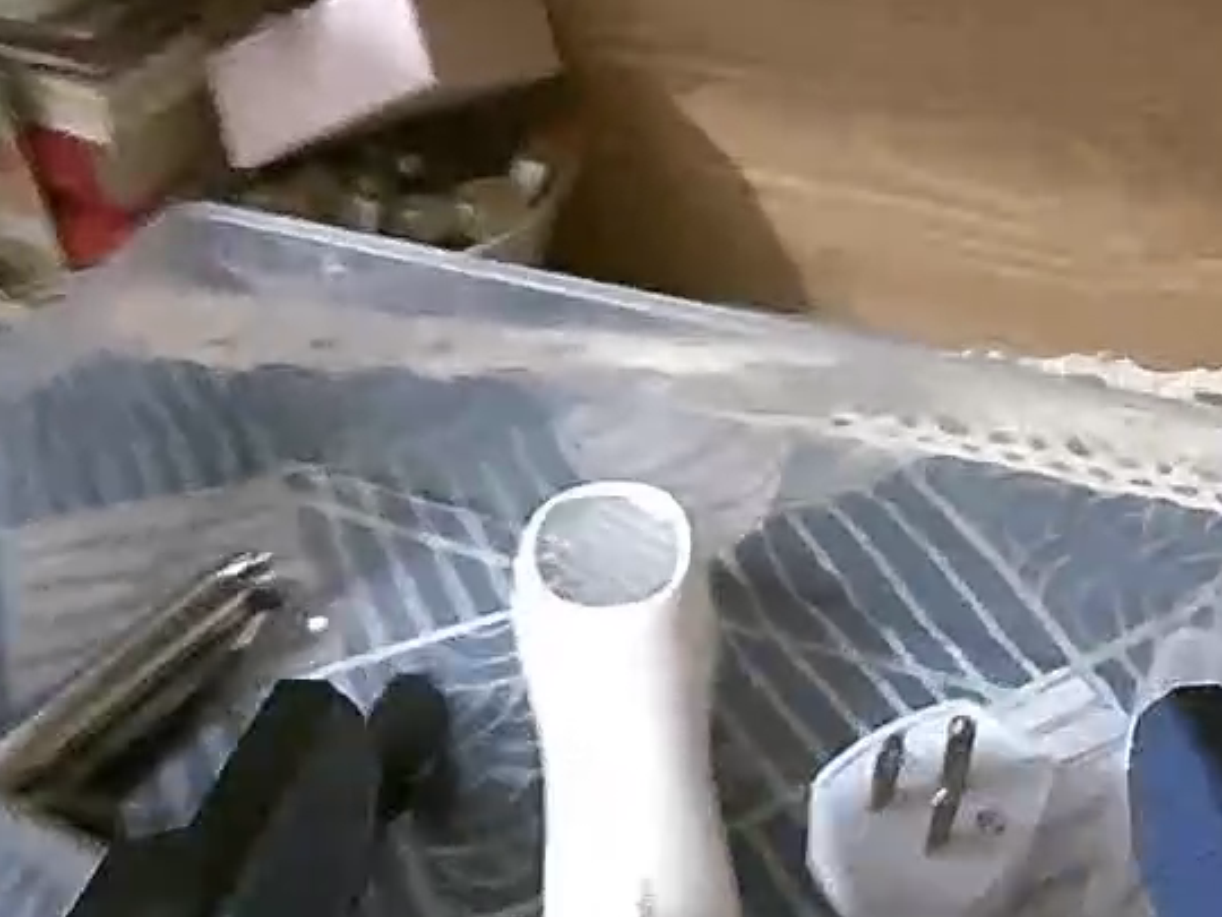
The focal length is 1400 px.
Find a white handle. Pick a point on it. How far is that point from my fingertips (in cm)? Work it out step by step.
Where the fingertips would meet: at (763, 754), depth: about 12.9 cm
White handle: at (634, 813), depth: about 23.3 cm
Forward = object depth - fingertip depth = 23.3 - 12.9 = 10.4 cm
Right of the fingertips: about -2.1 cm
Down from the fingertips: about 4.0 cm
Distance = sqrt(forward^2 + right^2 + down^2) = sqrt(10.4^2 + (-2.1)^2 + 4.0^2) = 11.3 cm
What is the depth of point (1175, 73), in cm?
34.5
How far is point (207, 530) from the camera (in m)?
0.329
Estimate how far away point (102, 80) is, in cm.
34.1
